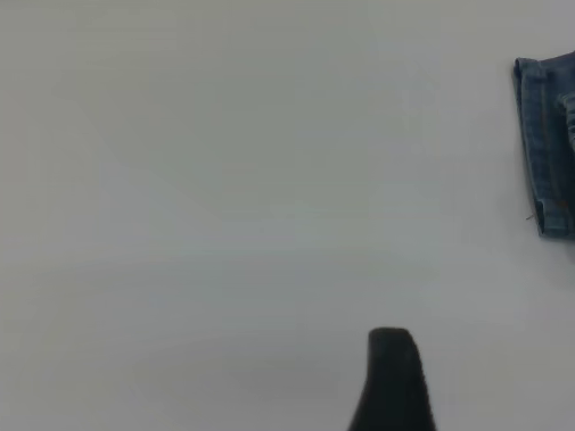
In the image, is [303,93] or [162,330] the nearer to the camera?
[162,330]

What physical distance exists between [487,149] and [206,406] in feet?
1.00

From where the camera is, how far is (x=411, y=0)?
2.250ft

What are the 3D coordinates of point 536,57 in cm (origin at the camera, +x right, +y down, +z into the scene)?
(22.6, -14.3, 63.3)

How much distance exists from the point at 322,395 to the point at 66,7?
458mm

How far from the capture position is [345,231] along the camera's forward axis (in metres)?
0.52

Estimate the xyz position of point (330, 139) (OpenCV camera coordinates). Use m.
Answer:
(0.036, -0.063, 0.577)

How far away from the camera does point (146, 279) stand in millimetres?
498

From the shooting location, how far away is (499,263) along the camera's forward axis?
0.50m

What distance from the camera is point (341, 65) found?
63.1cm

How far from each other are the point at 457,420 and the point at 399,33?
373 millimetres

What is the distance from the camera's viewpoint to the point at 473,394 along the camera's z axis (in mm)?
443

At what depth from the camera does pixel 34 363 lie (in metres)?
0.46

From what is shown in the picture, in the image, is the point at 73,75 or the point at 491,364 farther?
the point at 73,75

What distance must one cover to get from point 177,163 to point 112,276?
0.371 ft

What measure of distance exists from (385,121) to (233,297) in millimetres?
209

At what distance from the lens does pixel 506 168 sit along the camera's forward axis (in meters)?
0.56

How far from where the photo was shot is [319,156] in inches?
22.28

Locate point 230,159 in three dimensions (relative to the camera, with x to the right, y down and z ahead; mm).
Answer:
(-46, -45, 564)

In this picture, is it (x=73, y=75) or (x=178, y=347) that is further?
(x=73, y=75)

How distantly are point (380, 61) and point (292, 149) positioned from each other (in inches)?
5.24
